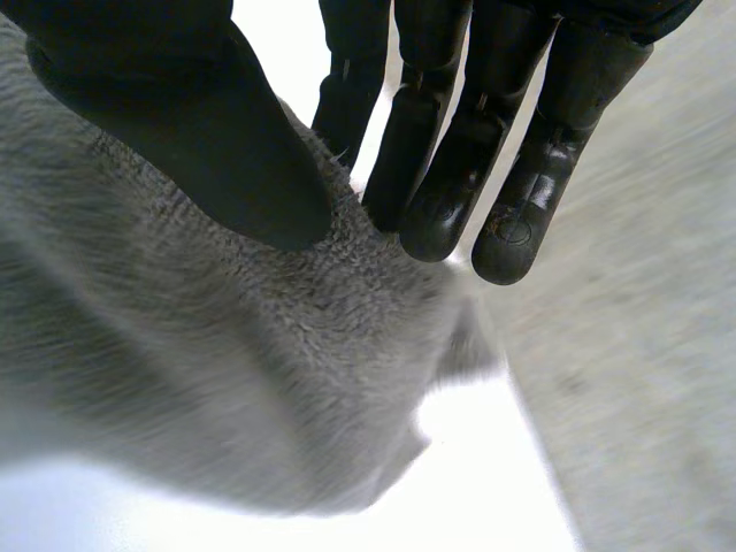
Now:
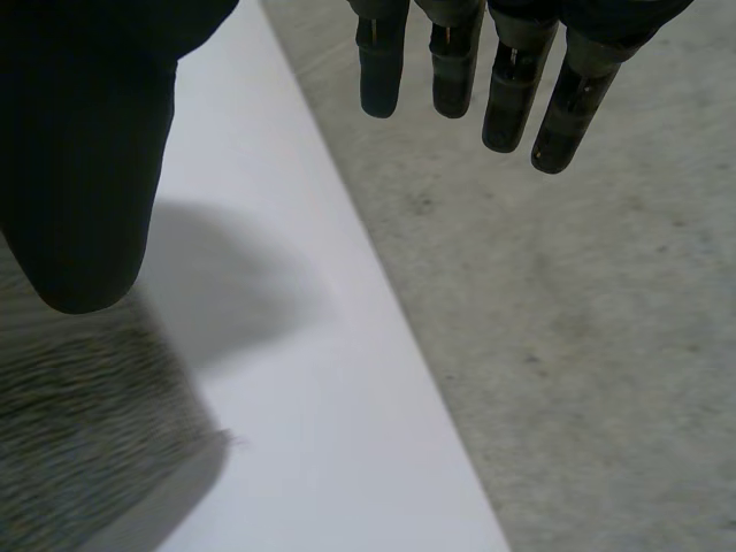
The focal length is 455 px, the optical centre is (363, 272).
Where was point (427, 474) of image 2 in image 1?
out of view
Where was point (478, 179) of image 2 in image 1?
[630, 371]
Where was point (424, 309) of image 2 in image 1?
[574, 482]
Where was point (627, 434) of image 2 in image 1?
out of view
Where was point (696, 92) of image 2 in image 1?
out of view
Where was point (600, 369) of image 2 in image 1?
out of view
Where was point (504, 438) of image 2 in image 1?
out of view
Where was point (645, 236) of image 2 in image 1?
out of view
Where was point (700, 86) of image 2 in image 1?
out of view
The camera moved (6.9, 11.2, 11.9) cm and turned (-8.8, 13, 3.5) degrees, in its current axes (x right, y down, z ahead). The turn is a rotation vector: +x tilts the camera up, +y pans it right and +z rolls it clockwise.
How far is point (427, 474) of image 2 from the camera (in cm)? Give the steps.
Match in image 1: out of view, so can't triangulate
Depth ~ 42.6 cm
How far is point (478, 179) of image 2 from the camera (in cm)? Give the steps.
Match in image 1: (630, 371)
Lens distortion: small
Corrected for the turn = (630, 371) rotated by (8.8, -13, -3.5) degrees = (505, 282)
Parallax in y = 282 - 179 = 103 px
Pixels from centre = 282 - 272 = 10 px
Depth = (focal length * move down - pixels from centre * move ahead) / parallax = (455 * 11.2 - 10 * 11.9) / 103 = (5096 - 119) / 103 = 4977 / 103 = 48.3 cm
